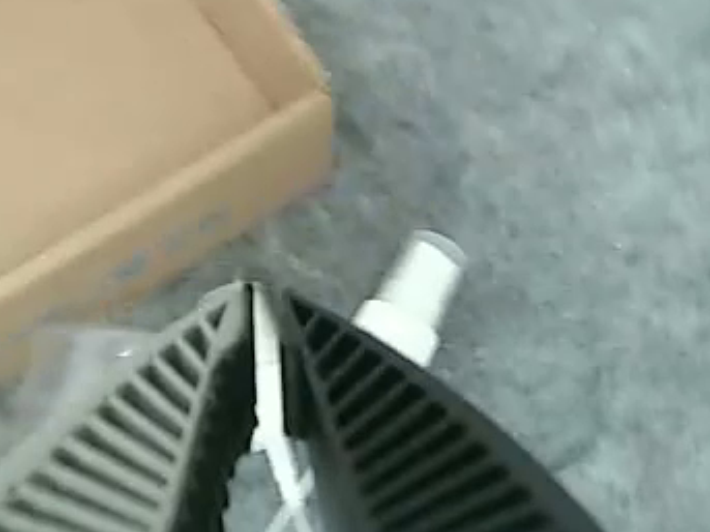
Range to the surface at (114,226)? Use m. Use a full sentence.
Along the camera's viewing axis, the surface at (114,226) is 0.228 m out.
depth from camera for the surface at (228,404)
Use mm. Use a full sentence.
The surface at (228,404) is at a depth of 115 mm.
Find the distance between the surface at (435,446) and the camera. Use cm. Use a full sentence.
From where the picture was taken, the surface at (435,446) is about 10.4 cm away.
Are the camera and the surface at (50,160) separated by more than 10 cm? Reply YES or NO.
YES
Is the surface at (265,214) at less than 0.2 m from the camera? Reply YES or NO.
NO
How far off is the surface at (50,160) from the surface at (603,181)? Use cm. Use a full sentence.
The distance from the surface at (603,181) to the surface at (50,160) is 17.2 cm.
